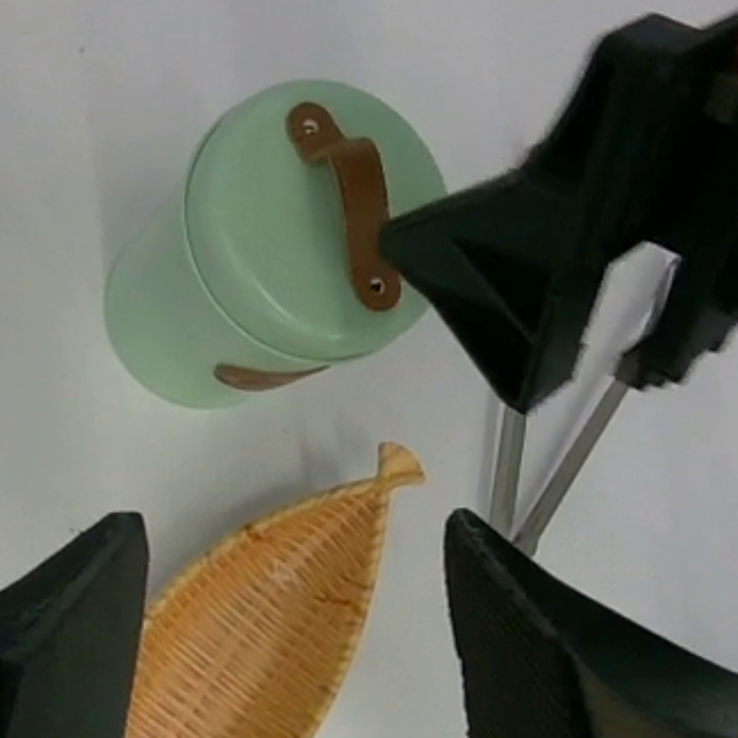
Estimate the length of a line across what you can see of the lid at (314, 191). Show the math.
True size: about 10.5 cm
Endpoints: (289, 351), (332, 83)
Size in the image = sqrt((332 - 289)^2 + (351 - 83)^2) = 271 px
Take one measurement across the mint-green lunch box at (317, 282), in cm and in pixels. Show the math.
True size: about 10.0 cm
Endpoints: (180, 183), (394, 338)
Size in the image = sqrt((394 - 180)^2 + (338 - 183)^2) = 264 px
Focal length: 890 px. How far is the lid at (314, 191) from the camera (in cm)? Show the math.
Distance = focal length * true size / size in the image = 890 * 10.5 / 271 = 34.5 cm
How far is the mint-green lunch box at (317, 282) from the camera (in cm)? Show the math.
Distance = focal length * true size / size in the image = 890 * 10.0 / 264 = 33.7 cm
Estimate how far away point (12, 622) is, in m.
0.096
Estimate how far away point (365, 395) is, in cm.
52.0
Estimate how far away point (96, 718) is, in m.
0.116
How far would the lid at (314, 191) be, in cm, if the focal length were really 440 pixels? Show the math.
Distance = focal length * true size / size in the image = 440 * 10.5 / 271 = 17.0 cm
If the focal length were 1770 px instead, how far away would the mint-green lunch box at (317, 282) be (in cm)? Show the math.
Distance = focal length * true size / size in the image = 1770 * 10.0 / 264 = 67.0 cm
